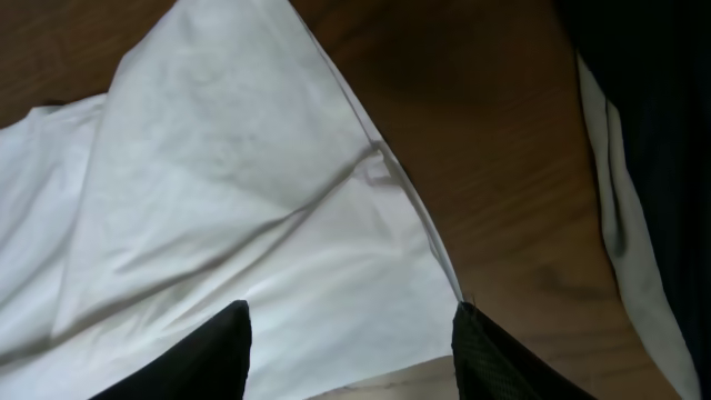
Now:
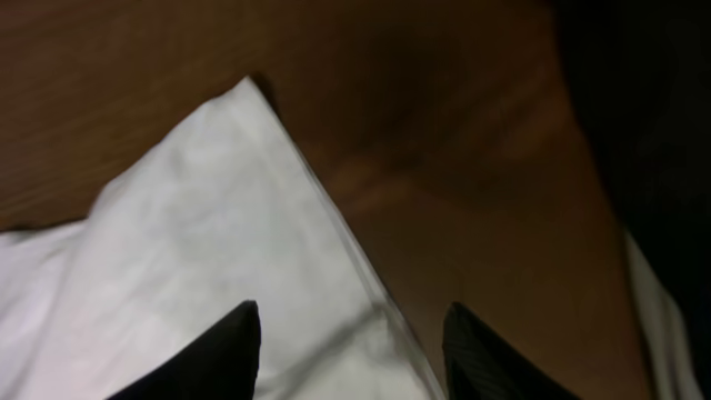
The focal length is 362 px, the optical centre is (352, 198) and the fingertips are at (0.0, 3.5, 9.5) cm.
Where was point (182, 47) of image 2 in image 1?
out of view
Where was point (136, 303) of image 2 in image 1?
[161, 158]
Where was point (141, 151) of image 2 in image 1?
[153, 19]
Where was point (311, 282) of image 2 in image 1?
[315, 130]
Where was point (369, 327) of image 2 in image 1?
[368, 162]
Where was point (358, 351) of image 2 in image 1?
[358, 181]
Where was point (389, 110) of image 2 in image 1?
out of view
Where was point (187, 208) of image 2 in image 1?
[199, 70]
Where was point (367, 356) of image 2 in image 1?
[366, 183]
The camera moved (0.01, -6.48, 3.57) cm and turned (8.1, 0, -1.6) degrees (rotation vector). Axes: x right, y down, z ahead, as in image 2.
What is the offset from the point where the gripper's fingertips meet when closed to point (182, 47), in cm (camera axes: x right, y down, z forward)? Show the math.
Same point in image 1: out of view, so can't triangulate
Depth by eye ≈ 24.7 cm
Right of the camera = (x - centre x) * depth / focal length = (182 - 352) * 24.7 / 362 = -11.6 cm
Down from the camera = (y - centre y) * depth / focal length = (47 - 198) * 24.7 / 362 = -10.3 cm
Offset = (right, down, depth) - fingertips = (-11.6, -10.3, 24.7) - (0.0, 3.5, 9.5) = (-11.6, -13.8, 15.2) cm
Between the fingers? no
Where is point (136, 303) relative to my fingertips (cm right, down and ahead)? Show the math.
Same point in image 1: (161, 158)
Lens distortion: small
With the camera's turn undone = (161, 158) rotated by (-8.1, 0, 1.6) degrees = (163, 204)
Shift in y = 204 - 303 = -99 px
Pixels from centre = 204 - 198 = 6 px
Depth = (focal length * move down - pixels from centre * move ahead) / shift = (362 * (-6.48) - 6 * 3.57) / (-99) = (-2345.76 - 21.42) / (-99) = -2367.18 / (-99) = 23.9 cm
Right of the camera ≈ -14.4 cm
Down from the camera ≈ 7.0 cm
Offset = (right, down, depth) - fingertips = (-14.4, 7.0, 23.9) - (0.0, 3.5, 9.5) = (-14.4, 3.5, 14.4) cm
Between the fingers? no
